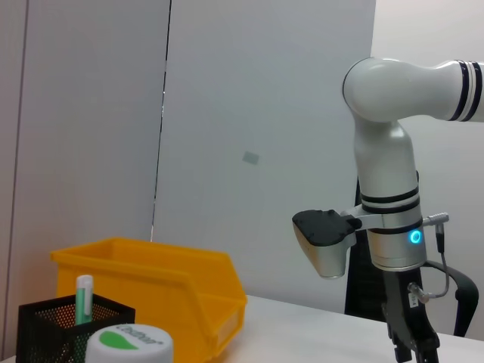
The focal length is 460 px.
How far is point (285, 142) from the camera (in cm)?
87.8
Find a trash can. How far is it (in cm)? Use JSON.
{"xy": [152, 280], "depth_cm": 52.4}
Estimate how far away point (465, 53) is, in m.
2.336
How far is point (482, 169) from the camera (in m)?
2.429
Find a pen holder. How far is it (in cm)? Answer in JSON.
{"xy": [53, 326], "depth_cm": 36.2}
